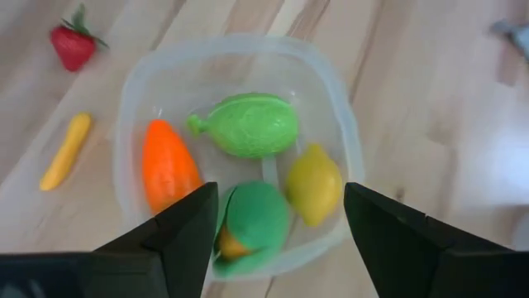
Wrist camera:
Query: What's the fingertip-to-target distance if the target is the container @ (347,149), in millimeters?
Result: 107 mm
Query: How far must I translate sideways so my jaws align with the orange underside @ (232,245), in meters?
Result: 0.03 m to the left
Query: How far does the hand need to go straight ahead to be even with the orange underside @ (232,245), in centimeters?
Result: 3 cm
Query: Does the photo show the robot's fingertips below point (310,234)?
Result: no
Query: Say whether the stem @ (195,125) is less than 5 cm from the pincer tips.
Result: no
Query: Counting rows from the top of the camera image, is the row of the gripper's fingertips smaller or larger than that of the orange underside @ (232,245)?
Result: smaller
